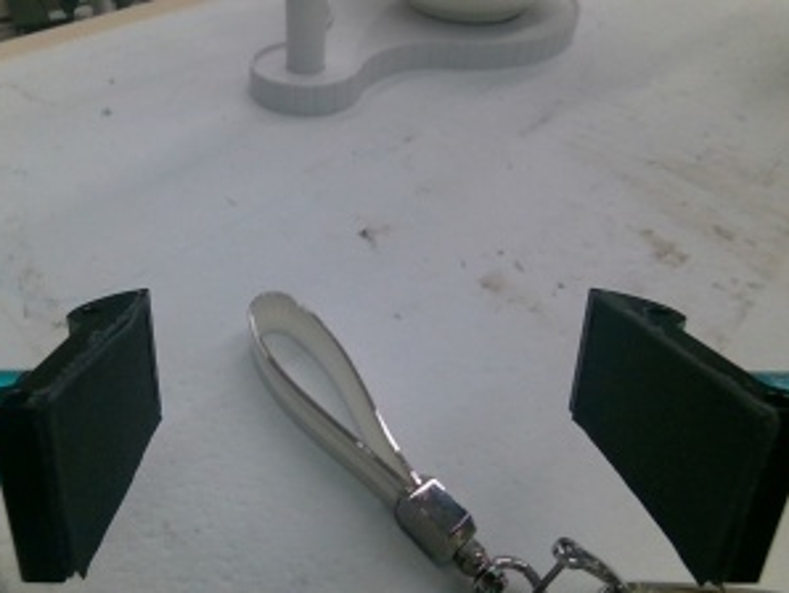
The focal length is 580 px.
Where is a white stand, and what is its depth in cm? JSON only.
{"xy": [313, 72], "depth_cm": 29.1}
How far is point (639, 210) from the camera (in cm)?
24.0
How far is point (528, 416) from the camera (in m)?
0.170
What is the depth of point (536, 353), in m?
0.187
